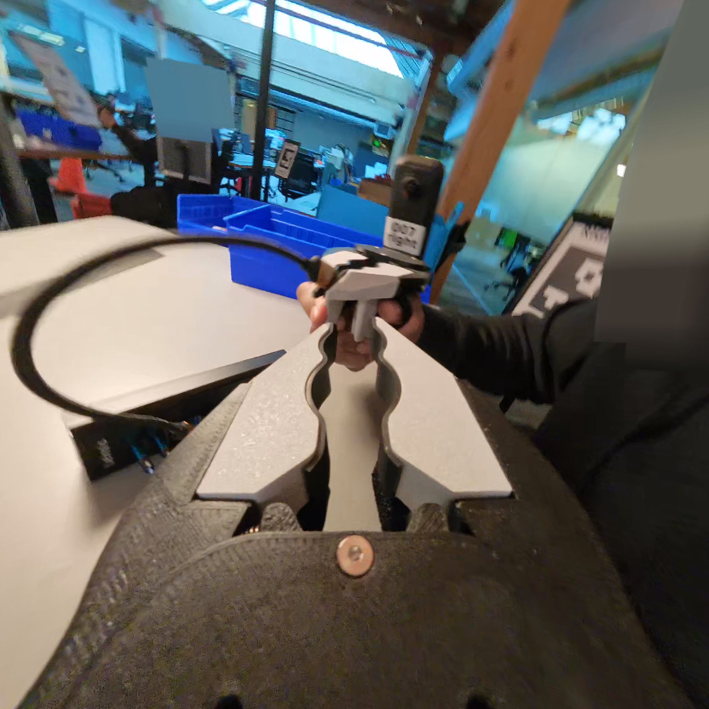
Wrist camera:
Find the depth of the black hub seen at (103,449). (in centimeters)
19.4 cm from the camera.
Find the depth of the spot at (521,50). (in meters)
1.245 m.
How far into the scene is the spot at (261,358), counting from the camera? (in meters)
I'd estimate 0.277 m.
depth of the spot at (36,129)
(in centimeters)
Roughly 164.4 cm from the viewpoint.
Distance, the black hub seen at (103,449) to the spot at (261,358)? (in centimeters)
Approximately 12.7 cm.
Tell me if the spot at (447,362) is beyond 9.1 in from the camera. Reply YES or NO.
YES
